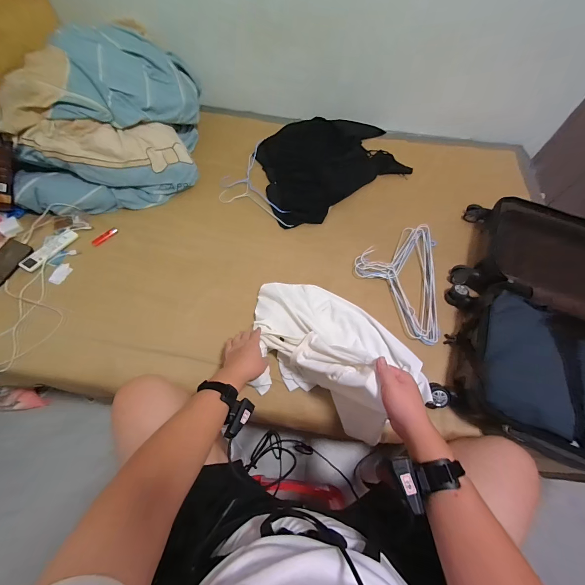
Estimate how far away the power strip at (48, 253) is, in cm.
82.8
